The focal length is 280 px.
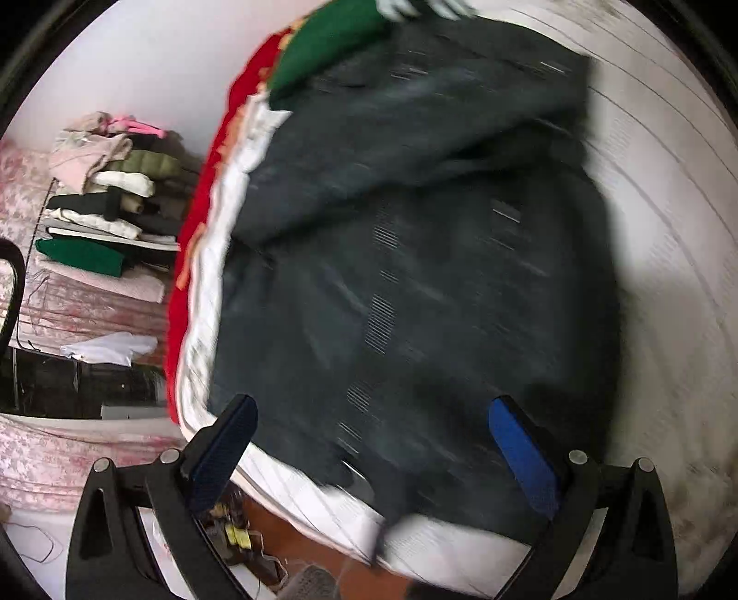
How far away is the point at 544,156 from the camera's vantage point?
14.4 centimetres

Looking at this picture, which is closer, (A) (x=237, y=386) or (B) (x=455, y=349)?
(B) (x=455, y=349)

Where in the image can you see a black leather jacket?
(415, 240)

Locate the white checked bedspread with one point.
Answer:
[669, 193]

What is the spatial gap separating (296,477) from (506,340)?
8.83 inches

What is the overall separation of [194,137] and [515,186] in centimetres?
194.0

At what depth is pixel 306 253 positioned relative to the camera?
10.59 inches

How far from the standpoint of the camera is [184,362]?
0.467 m

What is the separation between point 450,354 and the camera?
17.0 centimetres

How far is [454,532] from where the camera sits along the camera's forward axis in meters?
0.136

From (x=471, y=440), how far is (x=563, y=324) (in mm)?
86

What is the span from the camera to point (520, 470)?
7.4 cm

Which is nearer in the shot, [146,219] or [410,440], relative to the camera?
[410,440]

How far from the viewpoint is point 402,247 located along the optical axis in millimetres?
207

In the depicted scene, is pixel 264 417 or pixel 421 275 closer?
pixel 421 275

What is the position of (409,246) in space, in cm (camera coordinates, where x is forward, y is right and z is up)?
(20.3, 2.8, 4.5)

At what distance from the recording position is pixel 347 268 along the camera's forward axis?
238mm

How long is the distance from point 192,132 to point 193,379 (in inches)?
65.80

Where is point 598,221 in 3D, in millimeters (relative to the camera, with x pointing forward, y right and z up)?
(120, 133, 50)
